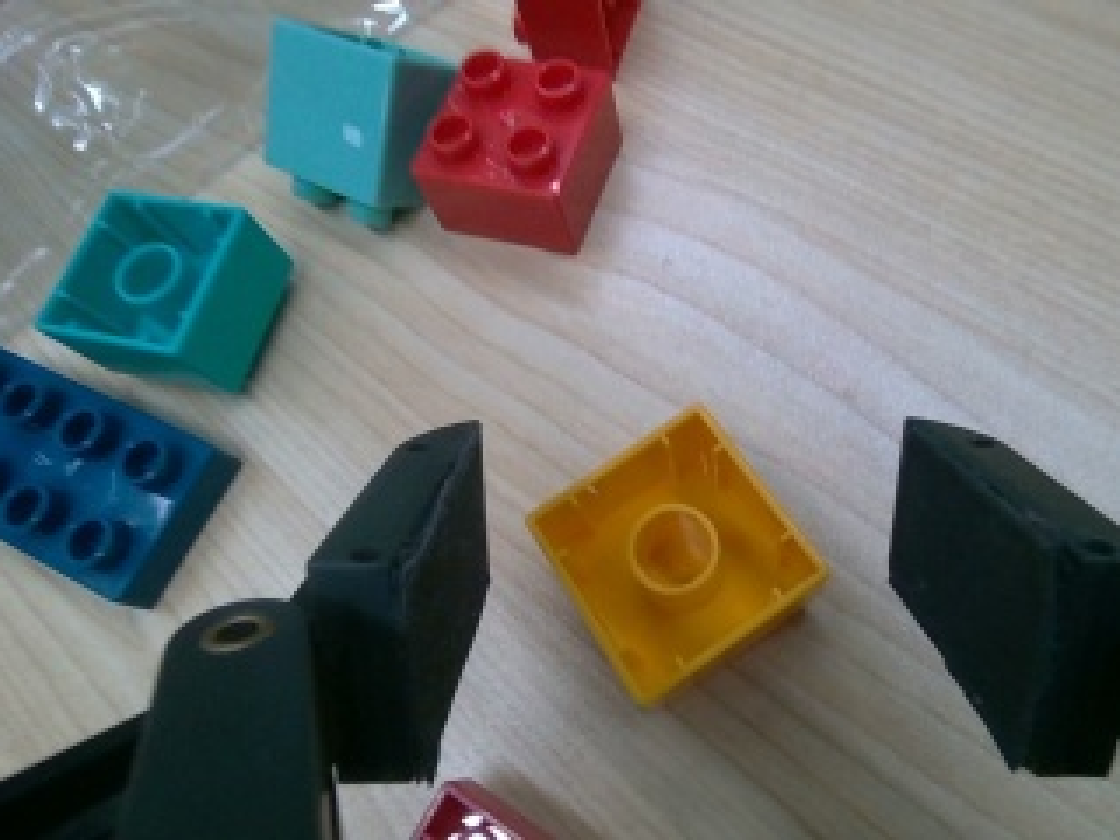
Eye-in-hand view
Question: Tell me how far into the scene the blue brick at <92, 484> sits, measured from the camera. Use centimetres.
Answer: 14.0 centimetres.

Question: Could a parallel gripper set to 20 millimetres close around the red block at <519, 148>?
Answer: No.

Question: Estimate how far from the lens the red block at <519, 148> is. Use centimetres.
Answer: 14.3 centimetres.

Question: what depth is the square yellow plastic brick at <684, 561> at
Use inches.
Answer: 4.5 inches.

